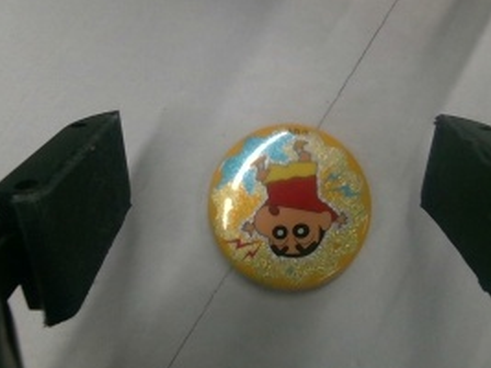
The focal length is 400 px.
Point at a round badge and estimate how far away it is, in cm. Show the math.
Location: (289, 188)
Edges: (231, 149), (347, 264)
Size in the image = sqrt((347 - 231)^2 + (264 - 149)^2) = 163 px
Physical size ≈ 4.3 cm
Depth = focal length * physical size / size in the image = 400 * 4.3 / 163 = 10.6 cm
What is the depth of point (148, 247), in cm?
10.9
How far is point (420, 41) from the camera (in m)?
0.117
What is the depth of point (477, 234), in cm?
7.9
